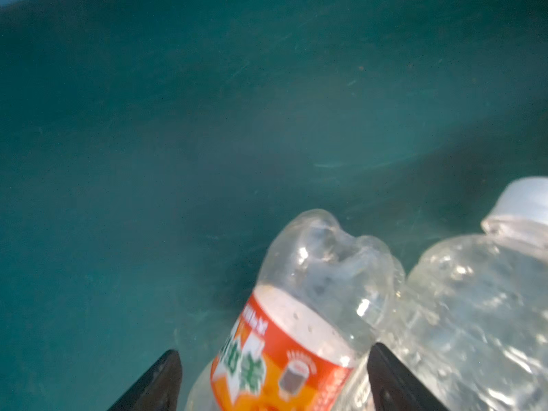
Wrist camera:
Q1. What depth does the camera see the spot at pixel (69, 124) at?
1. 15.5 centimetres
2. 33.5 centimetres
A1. 1. 15.5 centimetres

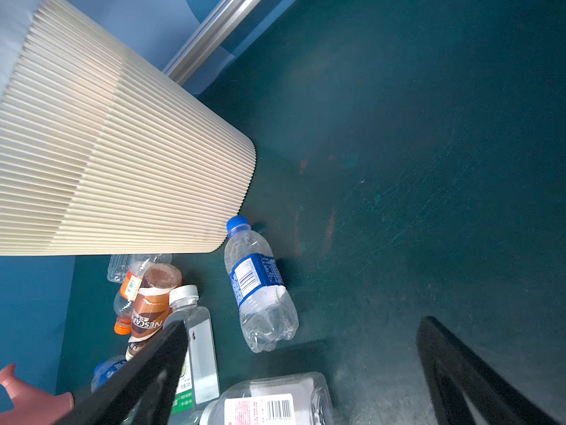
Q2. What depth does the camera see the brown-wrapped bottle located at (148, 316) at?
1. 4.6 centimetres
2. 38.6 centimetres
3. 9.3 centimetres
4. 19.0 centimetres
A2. 2. 38.6 centimetres

